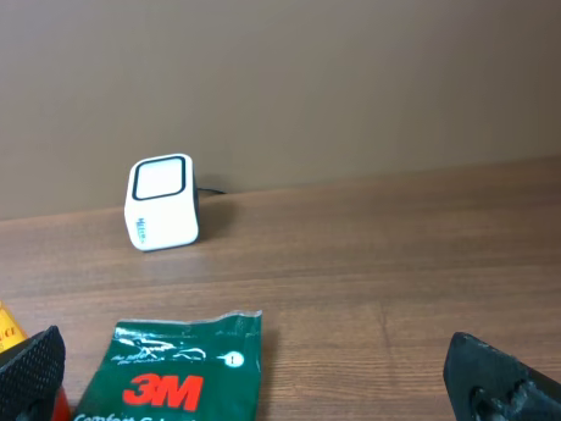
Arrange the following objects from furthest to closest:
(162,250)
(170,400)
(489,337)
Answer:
1. (162,250)
2. (489,337)
3. (170,400)

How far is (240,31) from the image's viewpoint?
0.529 meters

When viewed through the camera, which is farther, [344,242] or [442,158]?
[442,158]

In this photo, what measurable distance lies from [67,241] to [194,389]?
0.384 metres

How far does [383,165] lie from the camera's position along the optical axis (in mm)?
622

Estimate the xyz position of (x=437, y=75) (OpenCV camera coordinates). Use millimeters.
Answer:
(216, -188, 558)

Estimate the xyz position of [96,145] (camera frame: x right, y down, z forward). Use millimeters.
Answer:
(-291, -102, 605)

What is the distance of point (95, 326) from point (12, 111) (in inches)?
15.72

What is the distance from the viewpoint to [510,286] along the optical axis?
37.5 cm

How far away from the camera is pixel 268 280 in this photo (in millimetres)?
426

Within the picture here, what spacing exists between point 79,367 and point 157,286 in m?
0.120

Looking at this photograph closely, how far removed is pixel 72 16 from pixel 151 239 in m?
0.326

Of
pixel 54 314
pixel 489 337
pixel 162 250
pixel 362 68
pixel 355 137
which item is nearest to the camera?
pixel 489 337

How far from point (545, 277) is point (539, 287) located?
18 mm

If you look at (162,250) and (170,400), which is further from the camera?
(162,250)

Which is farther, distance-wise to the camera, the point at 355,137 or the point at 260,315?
the point at 355,137

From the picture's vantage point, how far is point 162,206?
0.490 meters

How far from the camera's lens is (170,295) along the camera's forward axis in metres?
0.421

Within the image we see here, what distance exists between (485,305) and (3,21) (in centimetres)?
68.3

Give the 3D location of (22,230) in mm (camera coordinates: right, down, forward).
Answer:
(-422, 32, 617)

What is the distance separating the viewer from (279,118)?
58.7cm

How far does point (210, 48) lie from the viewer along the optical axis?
539mm

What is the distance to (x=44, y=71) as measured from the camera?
55.1cm
